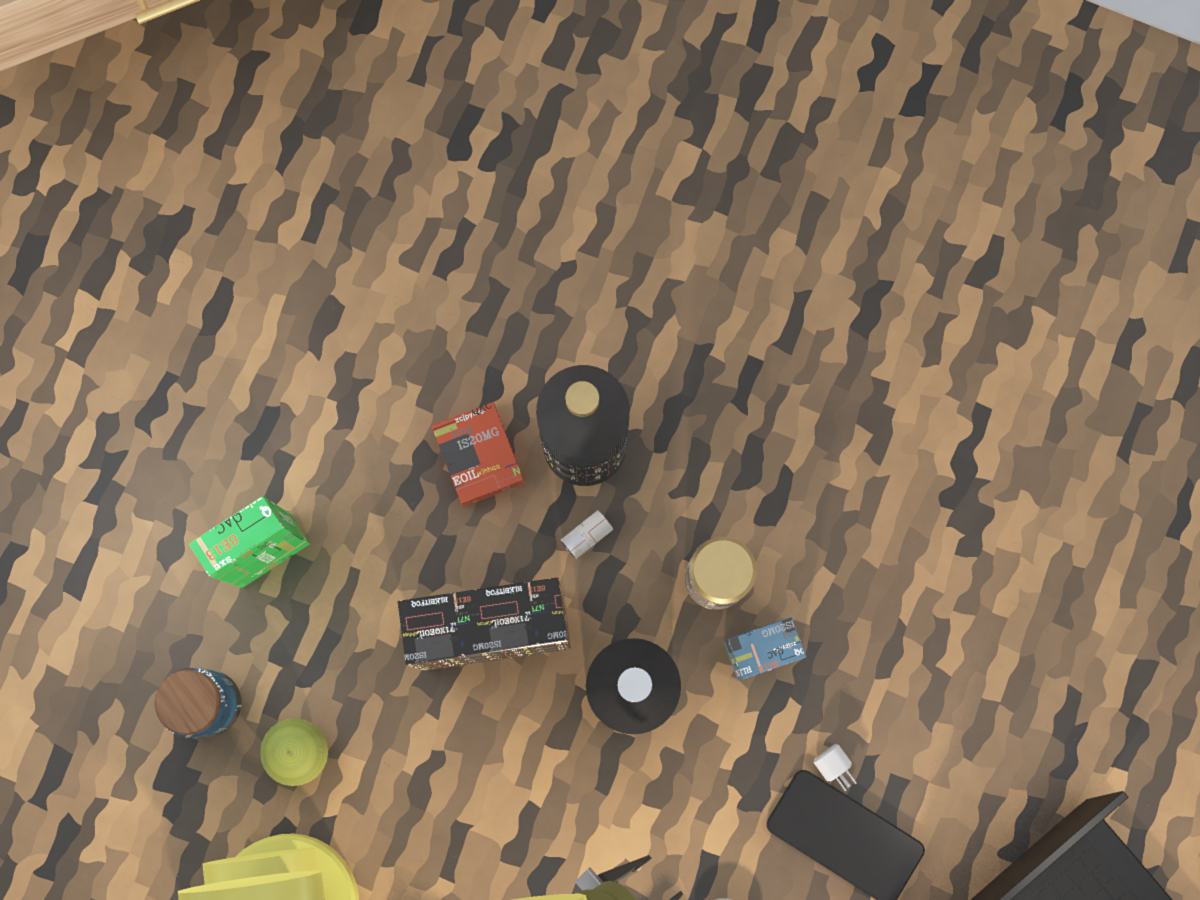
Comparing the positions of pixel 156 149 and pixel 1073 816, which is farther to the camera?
pixel 156 149

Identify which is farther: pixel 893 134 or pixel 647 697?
pixel 893 134

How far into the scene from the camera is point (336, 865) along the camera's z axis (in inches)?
78.85

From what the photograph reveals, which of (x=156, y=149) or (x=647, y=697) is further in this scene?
(x=156, y=149)

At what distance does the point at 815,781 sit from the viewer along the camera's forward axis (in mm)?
2040

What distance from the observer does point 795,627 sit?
2.00 m

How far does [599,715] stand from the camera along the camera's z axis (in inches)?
71.73

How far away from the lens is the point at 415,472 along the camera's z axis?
2091 millimetres

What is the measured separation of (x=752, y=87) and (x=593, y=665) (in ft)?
2.27

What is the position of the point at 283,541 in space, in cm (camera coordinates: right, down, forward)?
(-31.4, 9.1, 197.2)

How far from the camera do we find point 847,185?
2.13 meters

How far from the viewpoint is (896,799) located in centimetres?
204.6

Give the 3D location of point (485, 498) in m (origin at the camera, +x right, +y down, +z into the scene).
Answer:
(-0.120, 0.051, 2.086)

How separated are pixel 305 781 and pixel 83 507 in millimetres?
376

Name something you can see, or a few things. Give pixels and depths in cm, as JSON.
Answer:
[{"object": "phone", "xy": [845, 837], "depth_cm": 203.3}, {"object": "charger", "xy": [834, 765], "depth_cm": 202.5}]

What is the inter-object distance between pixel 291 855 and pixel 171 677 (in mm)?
223

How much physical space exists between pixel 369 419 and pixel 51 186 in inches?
16.83

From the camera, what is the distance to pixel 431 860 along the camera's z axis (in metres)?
2.04
